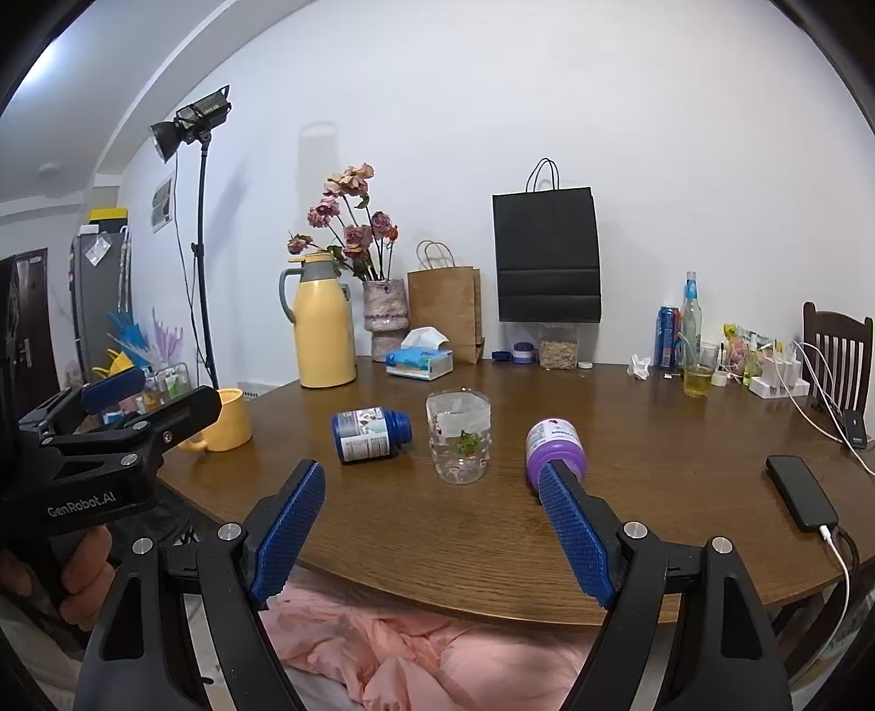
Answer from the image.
With pixel rows counted downward from the top edge, which has the larger row number, the yellow thermos jug located at (320, 317) or the blue-capped jar located at (369, 433)?
[A] the yellow thermos jug [B] the blue-capped jar

[B] the blue-capped jar

Suppose a depth-based mist overlay is applied to the picture. Which of the purple bottle located at (554, 438) or the yellow thermos jug located at (320, 317) would be hidden more by the mist?
[A] the purple bottle [B] the yellow thermos jug

[B] the yellow thermos jug

If you numbered the cup located at (232, 430) and the blue-capped jar located at (369, 433) from left to right, which would get number 1: the cup located at (232, 430) or the blue-capped jar located at (369, 433)?
[A] the cup [B] the blue-capped jar

[A] the cup

With two side-by-side cameras at this spot, which would have the smaller pixel offset between views: the yellow thermos jug located at (320, 317) or the purple bottle located at (554, 438)?
[A] the yellow thermos jug [B] the purple bottle

[A] the yellow thermos jug

If the gripper were lined up over the yellow thermos jug located at (320, 317) but meant to reach the purple bottle located at (554, 438), which way should it shift in the image, right or left?
[A] right [B] left

[A] right

Were this image turned on its side counterclockwise, would the purple bottle located at (554, 438) be shown above or below the cup located at (232, 430)?
[A] below [B] above

[B] above

